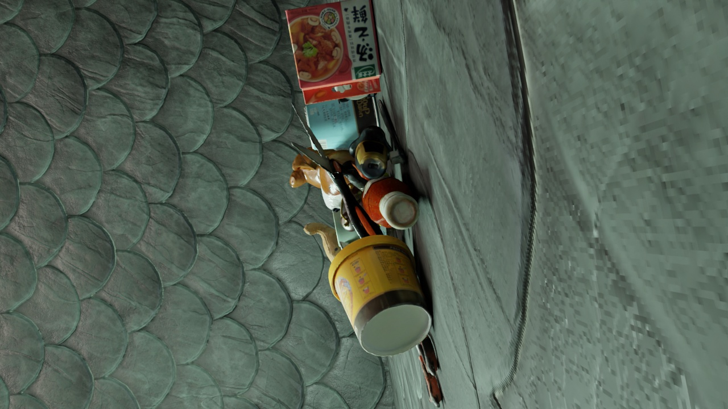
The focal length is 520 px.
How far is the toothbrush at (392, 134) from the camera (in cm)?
69.2
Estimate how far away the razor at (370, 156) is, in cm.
67.6
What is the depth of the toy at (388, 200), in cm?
82.6
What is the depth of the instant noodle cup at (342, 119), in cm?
91.4
